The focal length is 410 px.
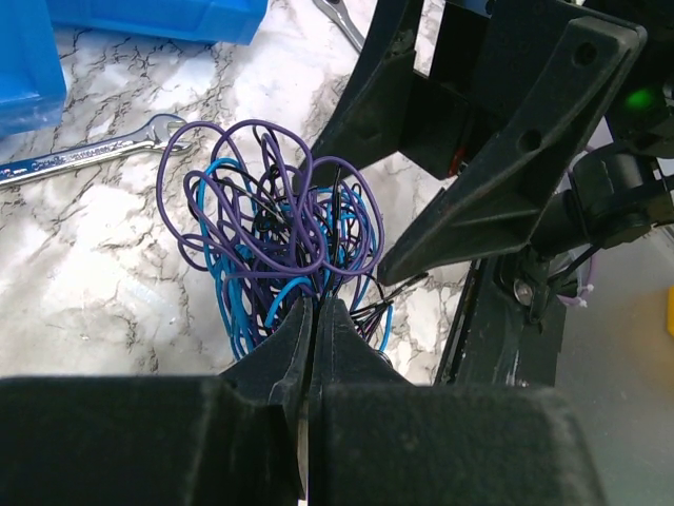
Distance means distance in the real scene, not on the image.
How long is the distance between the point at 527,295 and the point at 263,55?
34.6 cm

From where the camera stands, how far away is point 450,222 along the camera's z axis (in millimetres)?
176

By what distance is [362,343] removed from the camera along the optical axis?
99mm

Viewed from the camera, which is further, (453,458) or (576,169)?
(576,169)

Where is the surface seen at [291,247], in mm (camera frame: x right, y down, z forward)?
(-18, -4, 154)

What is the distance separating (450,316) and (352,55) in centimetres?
28.0

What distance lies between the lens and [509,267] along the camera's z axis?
43.0 centimetres

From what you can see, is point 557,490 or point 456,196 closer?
point 557,490

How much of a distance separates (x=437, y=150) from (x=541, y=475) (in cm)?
21.8

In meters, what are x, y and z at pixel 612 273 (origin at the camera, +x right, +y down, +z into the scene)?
(0.386, 0.022, 0.578)

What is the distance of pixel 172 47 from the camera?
302 millimetres

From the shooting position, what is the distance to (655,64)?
22.5cm

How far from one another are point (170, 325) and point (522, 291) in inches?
13.58

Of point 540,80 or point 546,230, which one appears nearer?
point 540,80

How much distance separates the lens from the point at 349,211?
0.609 feet

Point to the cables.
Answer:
[268,227]

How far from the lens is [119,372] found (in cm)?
21.5

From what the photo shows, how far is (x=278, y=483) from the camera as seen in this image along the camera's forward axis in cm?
6.2
